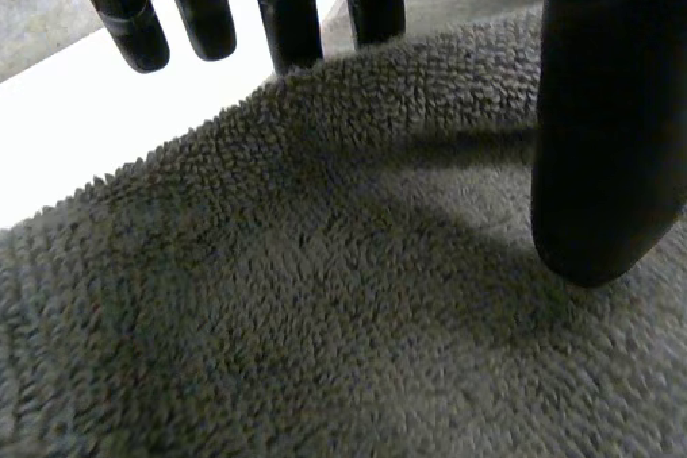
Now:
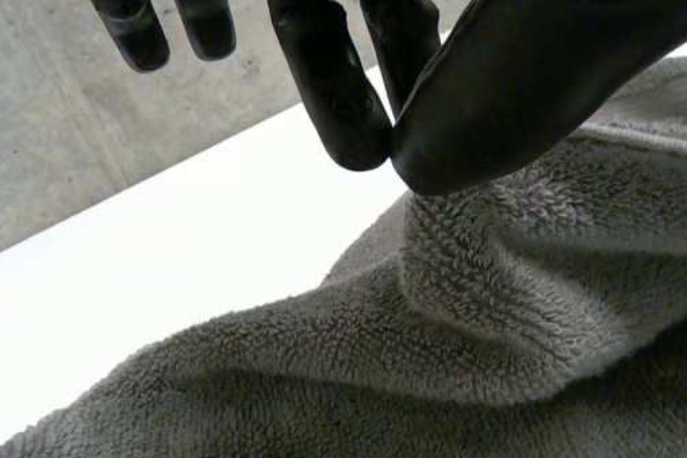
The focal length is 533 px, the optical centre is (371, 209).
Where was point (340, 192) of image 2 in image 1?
[176, 103]
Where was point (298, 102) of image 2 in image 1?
[94, 29]
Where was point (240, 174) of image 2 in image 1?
[30, 114]
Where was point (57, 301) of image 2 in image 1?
out of view
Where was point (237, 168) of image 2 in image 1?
[24, 107]
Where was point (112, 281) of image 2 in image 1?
out of view
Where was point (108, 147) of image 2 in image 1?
out of view
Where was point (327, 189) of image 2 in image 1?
[159, 103]
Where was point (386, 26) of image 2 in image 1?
moved
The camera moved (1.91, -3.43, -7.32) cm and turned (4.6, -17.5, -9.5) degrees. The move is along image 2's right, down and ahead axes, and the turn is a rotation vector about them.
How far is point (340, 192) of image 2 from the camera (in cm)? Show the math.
Match in image 1: (176, 103)
Lens distortion: small
Corrected for the turn = (176, 103) rotated by (-4.6, 17.5, 9.5) degrees = (363, 136)
Shift in y = 136 - 192 = -56 px
Pixels from centre = 136 - 209 = -73 px
Depth = (focal length · move down - pixels from centre · move ahead) / shift = (533 · (-3.43) - (-73) · (-7.32)) / (-56) = (-1828.19 - 534.36) / (-56) = -2362.55 / (-56) = 42.2 cm
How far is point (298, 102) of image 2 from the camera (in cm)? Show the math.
Match in image 1: (94, 29)
Lens distortion: small
Corrected for the turn = (94, 29) rotated by (-4.6, 17.5, 9.5) degrees = (306, 64)
Shift in y = 64 - 102 = -38 px
Pixels from centre = 64 - 209 = -145 px
Depth = (focal length · move down - pixels from centre · move ahead) / shift = (533 · (-3.43) - (-145) · (-7.32)) / (-38) = (-1828.19 - 1061.4) / (-38) = -2889.59 / (-38) = 76.0 cm
